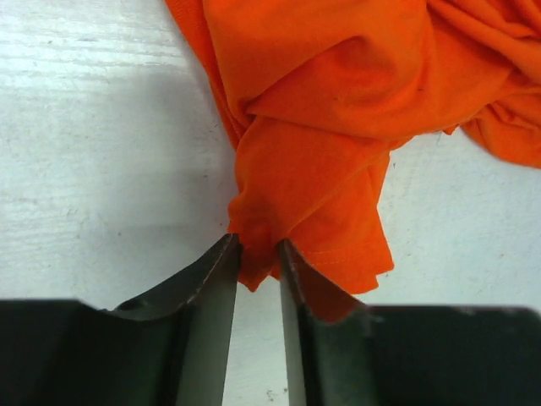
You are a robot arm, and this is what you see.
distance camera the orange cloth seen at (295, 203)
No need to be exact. 140 mm
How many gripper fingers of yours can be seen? Two of my gripper fingers can be seen.
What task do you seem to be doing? I seem to be handling a piece of fabric, with my gripper at one end of it.
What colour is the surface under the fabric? The surface is white or very pale grey.
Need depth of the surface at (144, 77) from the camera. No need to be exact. 138 mm
